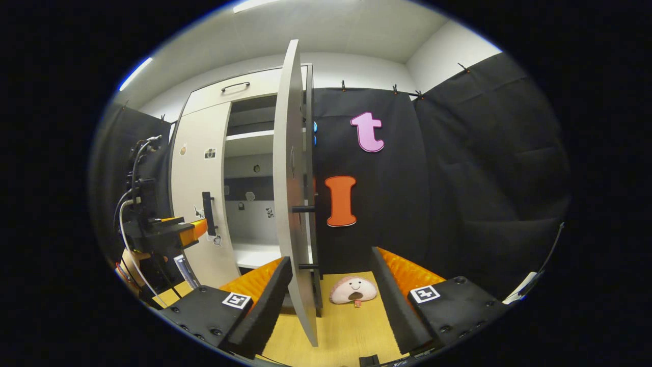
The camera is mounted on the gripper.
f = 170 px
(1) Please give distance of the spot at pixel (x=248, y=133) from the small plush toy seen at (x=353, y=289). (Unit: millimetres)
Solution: 805
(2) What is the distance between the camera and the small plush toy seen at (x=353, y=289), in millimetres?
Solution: 595
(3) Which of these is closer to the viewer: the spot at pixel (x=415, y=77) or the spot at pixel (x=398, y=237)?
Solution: spot at pixel (x=398, y=237)
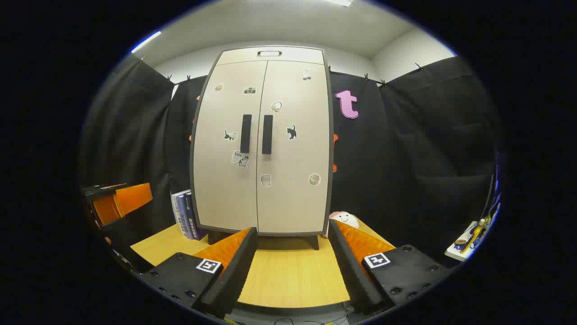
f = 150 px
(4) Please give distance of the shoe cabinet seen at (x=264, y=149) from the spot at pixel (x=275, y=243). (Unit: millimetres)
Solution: 527
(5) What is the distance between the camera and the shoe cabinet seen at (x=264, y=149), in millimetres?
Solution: 454
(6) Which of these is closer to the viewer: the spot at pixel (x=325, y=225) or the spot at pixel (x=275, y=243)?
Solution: spot at pixel (x=325, y=225)
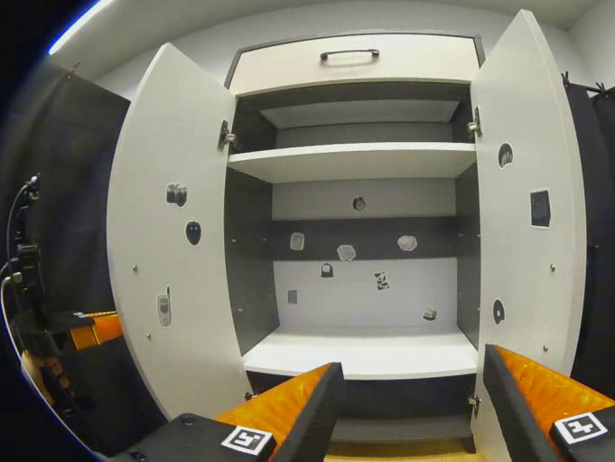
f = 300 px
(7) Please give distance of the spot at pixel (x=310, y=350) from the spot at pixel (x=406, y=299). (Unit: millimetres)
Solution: 319
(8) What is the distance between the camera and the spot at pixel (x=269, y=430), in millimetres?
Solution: 83
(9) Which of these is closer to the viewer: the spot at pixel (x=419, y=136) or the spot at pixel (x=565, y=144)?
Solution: spot at pixel (x=565, y=144)
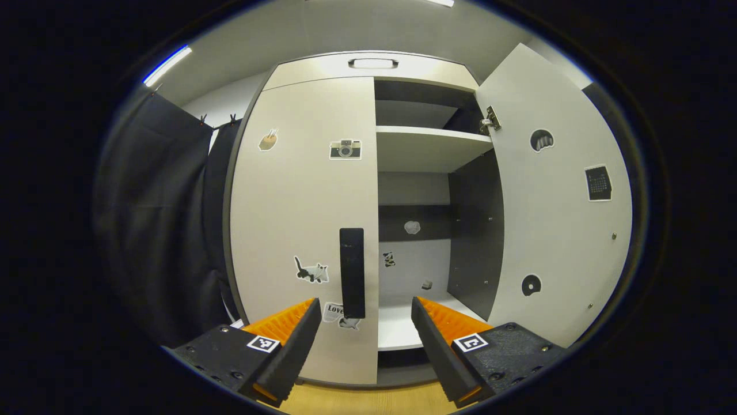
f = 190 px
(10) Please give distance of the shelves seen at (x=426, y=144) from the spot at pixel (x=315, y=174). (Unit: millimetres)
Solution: 231
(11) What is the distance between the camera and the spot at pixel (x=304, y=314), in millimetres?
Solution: 114
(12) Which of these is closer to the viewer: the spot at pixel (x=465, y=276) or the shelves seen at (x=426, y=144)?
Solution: shelves seen at (x=426, y=144)
